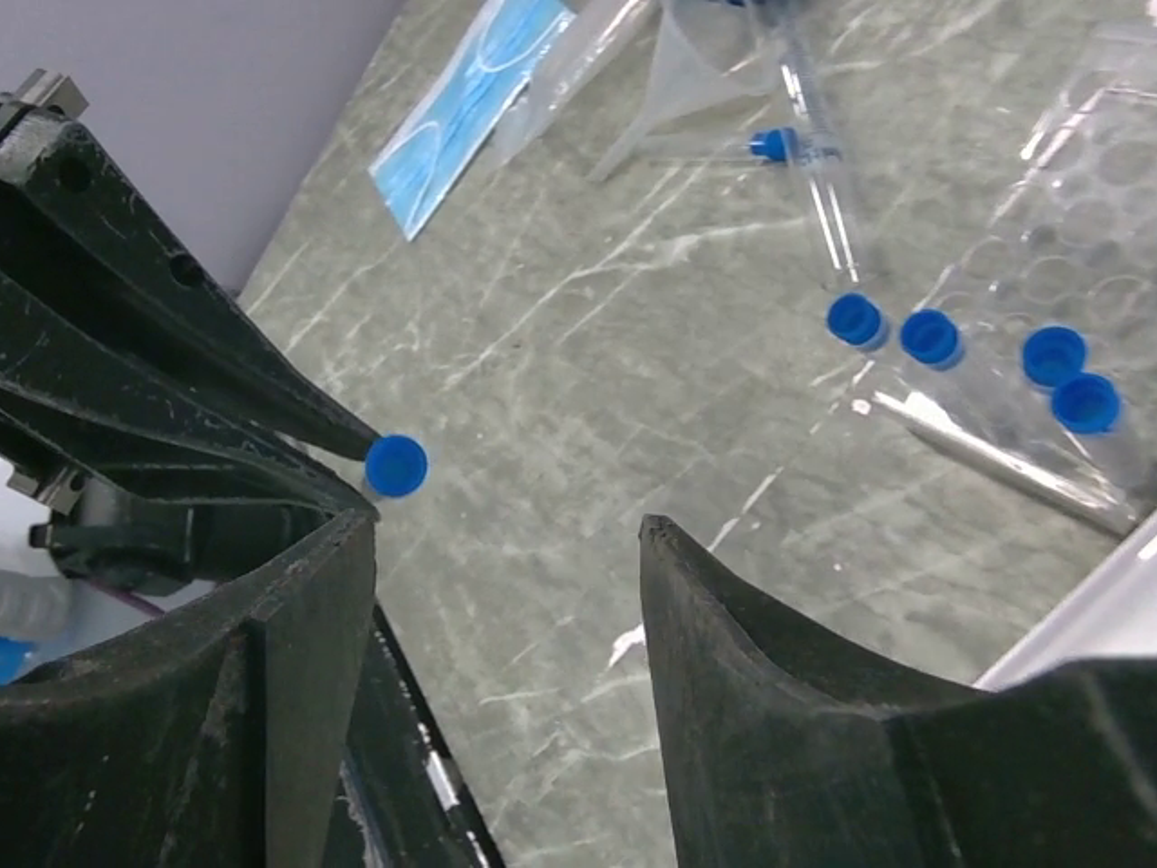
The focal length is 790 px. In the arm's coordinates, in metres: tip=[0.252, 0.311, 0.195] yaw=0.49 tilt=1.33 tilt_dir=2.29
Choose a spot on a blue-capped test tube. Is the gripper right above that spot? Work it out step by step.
Blue-capped test tube: at (395, 469)
Where the gripper would land: (874, 621)
Gap right in the picture ≈ -0.024 m
Gap up in the picture ≈ 0.015 m
Picture right, in the arm's axes = (cos(yaw), sin(yaw)) = (cos(0.49), sin(0.49)) = (0.882, 0.471)
Picture up, in the arm's axes = (-sin(yaw), cos(yaw)) = (-0.471, 0.882)
Move = gap right × picture right + gap up × picture up = -0.024 × (0.882, 0.471) + 0.015 × (-0.471, 0.882) = (-0.028, 0.002) m
Target = tip + move = (0.252, 0.311) + (-0.028, 0.002) = (0.224, 0.313) m
Distance to move = √((-0.028)² + 0.002²) = 0.028 m
Lined up (within 0.02 m)? 0.028 ≥ 0.02, so no
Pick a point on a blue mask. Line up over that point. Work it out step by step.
Blue mask: at (422, 161)
Where the gripper would land: (874, 621)
Gap right in the picture ≈ -0.254 m
Gap up in the picture ≈ 0.333 m
Picture right, in the arm's axes = (cos(yaw), sin(yaw)) = (cos(0.49), sin(0.49)) = (0.882, 0.471)
Picture up, in the arm's axes = (-sin(yaw), cos(yaw)) = (-0.471, 0.882)
Move = gap right × picture right + gap up × picture up = -0.254 × (0.882, 0.471) + 0.333 × (-0.471, 0.882) = (-0.381, 0.174) m
Target = tip + move = (0.252, 0.311) + (-0.381, 0.174) = (-0.129, 0.485) m
Distance to move = √((-0.381)² + 0.174²) = 0.419 m
Lined up before moving (within 0.02 m)? 0.419 ≥ 0.02, so no
